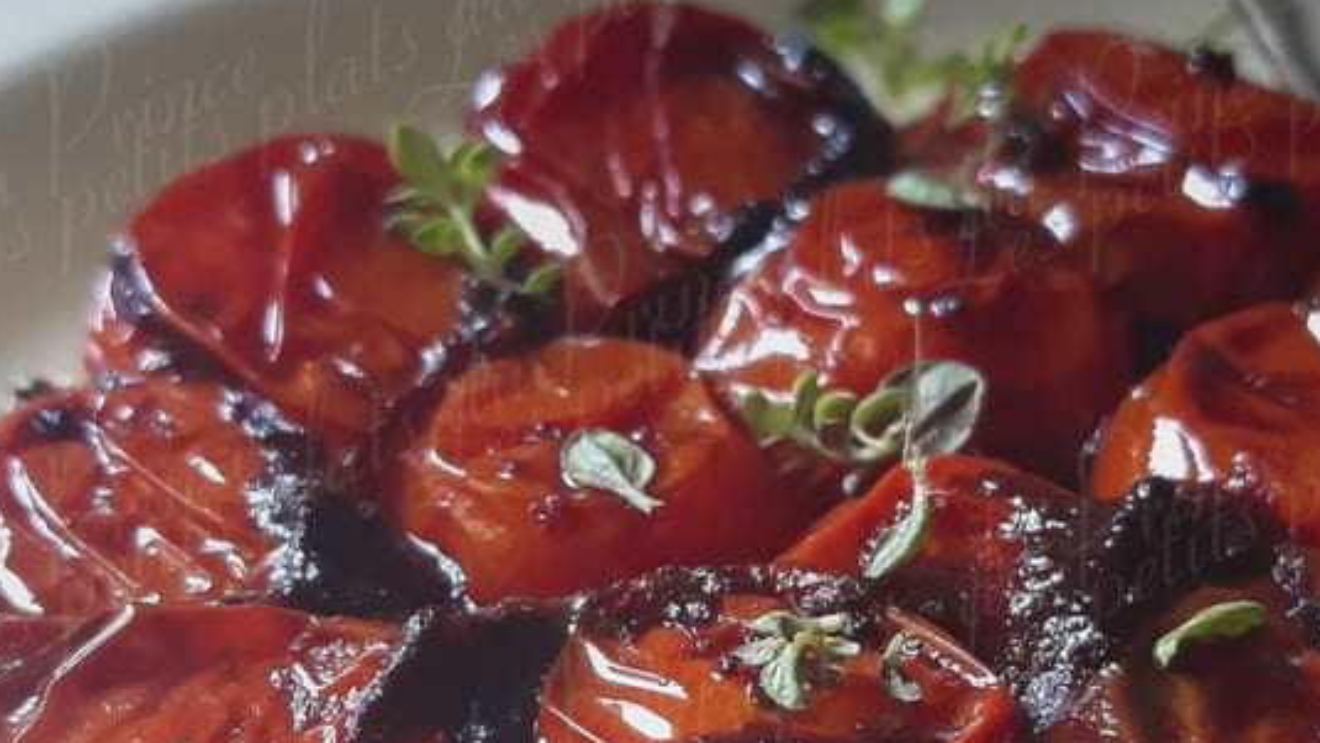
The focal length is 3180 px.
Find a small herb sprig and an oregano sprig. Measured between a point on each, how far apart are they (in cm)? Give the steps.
Small herb sprig: at (874, 415), depth: about 22.4 cm
Oregano sprig: at (455, 208), depth: about 23.6 cm
Gap in the image plane: about 3.4 cm
Depth gap = 23.6 - 22.4 = 1.2 cm
Straight-line distance = sqrt(gap in the image plane^2 + depth gap^2) = sqrt(3.4^2 + 1.2^2) = 3.6 cm
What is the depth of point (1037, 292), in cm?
22.9
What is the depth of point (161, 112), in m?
0.292
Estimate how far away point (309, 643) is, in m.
0.208
